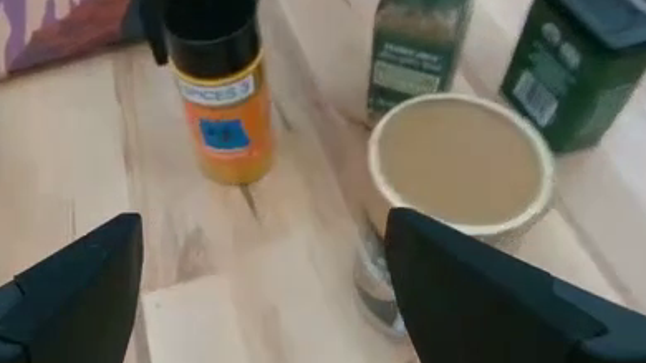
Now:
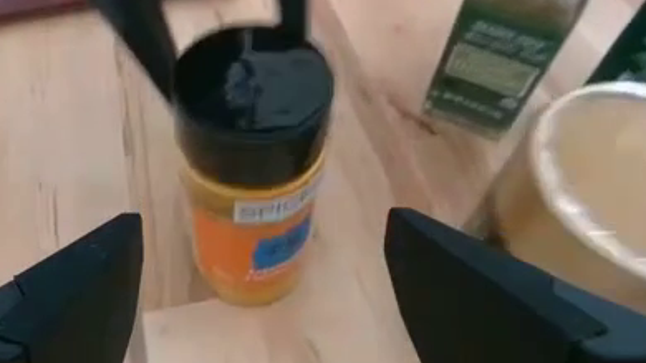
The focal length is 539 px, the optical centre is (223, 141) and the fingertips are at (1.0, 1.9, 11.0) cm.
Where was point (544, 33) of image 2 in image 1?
[436, 50]
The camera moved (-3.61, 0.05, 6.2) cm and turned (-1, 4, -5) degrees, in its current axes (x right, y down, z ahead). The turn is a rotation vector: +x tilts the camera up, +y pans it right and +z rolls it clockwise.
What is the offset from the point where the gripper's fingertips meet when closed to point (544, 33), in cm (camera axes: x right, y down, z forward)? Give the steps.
Same point in image 1: (436, 50)
Lens distortion: small
Corrected for the turn = (436, 50) rotated by (1, -4, 5) degrees = (401, 60)
Disparity in x = 401 - 544 = -143 px
Pixels from centre = 401 - 223 = 178 px
Depth = (focal length * move right - pixels from centre * move ahead) / disparity = (539 * (-3.61) - 178 * 6.2) / (-143) = (-1945.79 - 1103.6) / (-143) = -3049.39 / (-143) = 21.3 cm
Right of the camera = (x - centre x) * depth / focal length = (544 - 223) * 21.3 / 539 = 12.7 cm
Down from the camera = (y - centre y) * depth / focal length = (33 - 141) * 21.3 / 539 = -4.3 cm
From the fingertips = (right, down, depth) - fingertips = (12.7, -4.3, 21.3) - (1.0, 1.9, 11.0) = (11.7, -6.2, 10.3) cm
Would closing now pinch that exact spot? no
